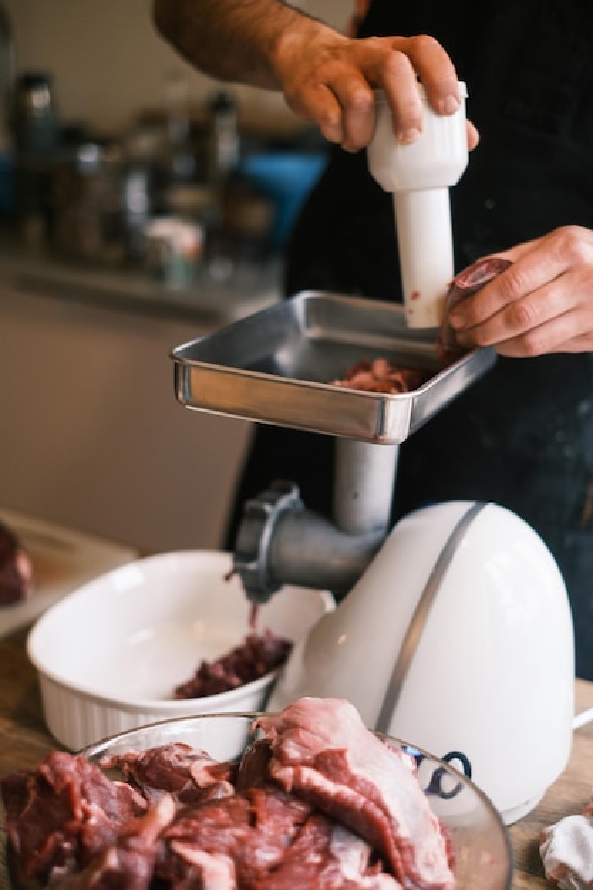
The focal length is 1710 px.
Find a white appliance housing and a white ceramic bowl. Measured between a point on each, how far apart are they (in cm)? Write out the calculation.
White appliance housing: at (455, 649), depth ≈ 107.7 cm
White ceramic bowl: at (152, 641), depth ≈ 134.4 cm
Difference in the image plane ≈ 21.5 cm
Depth difference = 134.4 - 107.7 = 26.7 cm
Total distance = sqrt(difference in the image plane^2 + depth difference^2) = sqrt(21.5^2 + 26.7^2) = 34.3 cm
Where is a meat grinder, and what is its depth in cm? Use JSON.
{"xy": [428, 575], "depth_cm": 108.9}
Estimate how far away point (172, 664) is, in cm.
131.2
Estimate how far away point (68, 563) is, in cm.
151.1
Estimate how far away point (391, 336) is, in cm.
126.1
